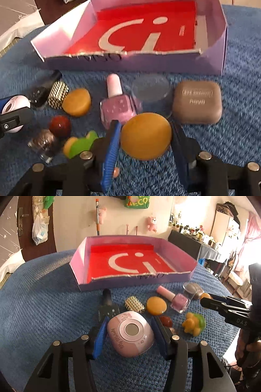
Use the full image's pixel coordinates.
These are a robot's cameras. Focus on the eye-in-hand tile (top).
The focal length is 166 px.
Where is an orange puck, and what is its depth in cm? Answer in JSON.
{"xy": [145, 135], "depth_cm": 10.3}
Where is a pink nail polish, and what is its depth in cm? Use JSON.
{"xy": [117, 108], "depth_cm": 16.2}
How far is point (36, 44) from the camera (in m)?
0.263
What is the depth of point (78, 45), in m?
0.339
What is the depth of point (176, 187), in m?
0.111
